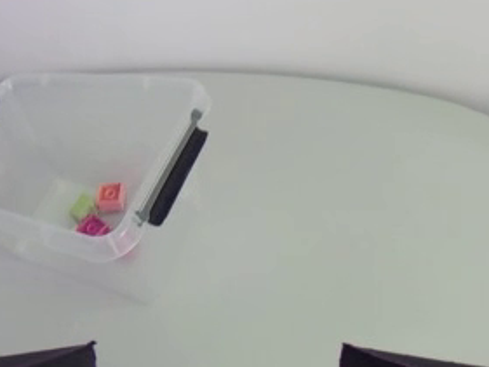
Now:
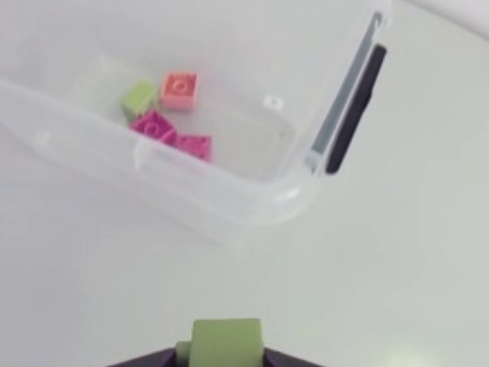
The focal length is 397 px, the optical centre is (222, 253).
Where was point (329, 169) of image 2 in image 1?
[153, 219]
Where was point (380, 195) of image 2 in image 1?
[270, 242]
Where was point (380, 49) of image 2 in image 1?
[200, 132]
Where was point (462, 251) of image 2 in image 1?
[353, 270]
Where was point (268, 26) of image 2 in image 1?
[149, 137]
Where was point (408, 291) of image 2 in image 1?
[303, 311]
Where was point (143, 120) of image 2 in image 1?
[86, 223]
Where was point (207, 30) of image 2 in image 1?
[116, 149]
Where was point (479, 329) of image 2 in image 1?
[382, 331]
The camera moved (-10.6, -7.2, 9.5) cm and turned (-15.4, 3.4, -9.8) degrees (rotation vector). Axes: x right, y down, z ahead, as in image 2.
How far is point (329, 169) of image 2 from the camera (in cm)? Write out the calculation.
Same point in image 1: (153, 219)
Lens distortion: small
With the camera's turn undone = (153, 219) rotated by (15.4, -3.4, 9.8) degrees = (140, 91)
Shift in x = 140 − 329 = -189 px
Pixels from centre = 140 − 222 = -82 px
Depth = (focal length × move right − pixels from centre × move ahead) / shift = (397 × (-10.6) − (-82) × 9.5) / (-189) = (-4208.2 − (-779)) / (-189) = -3429.2 / (-189) = 18.1 cm
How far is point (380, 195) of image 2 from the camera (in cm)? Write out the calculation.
Same point in image 1: (270, 242)
Lens distortion: too large to triangulate
Estimated depth ≈ 34.7 cm
